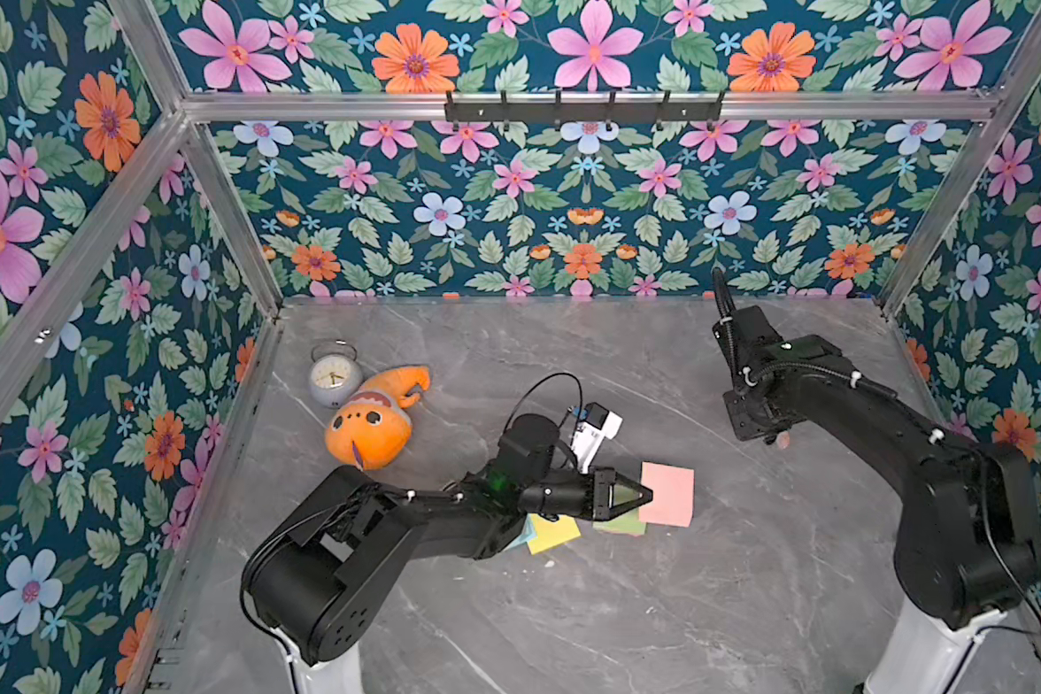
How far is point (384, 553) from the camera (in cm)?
49.8
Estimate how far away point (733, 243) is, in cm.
117.8
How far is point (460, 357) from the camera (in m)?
1.149
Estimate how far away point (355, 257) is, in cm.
118.6
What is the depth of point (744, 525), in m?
0.943
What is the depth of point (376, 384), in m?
1.041
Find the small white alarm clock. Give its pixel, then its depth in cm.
(335, 371), 106.9 cm
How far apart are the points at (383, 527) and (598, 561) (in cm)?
47.2
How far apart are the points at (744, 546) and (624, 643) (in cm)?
22.6
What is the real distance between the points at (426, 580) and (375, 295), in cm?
58.1
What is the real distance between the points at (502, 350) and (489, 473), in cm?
43.2
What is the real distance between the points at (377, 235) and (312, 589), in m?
0.785
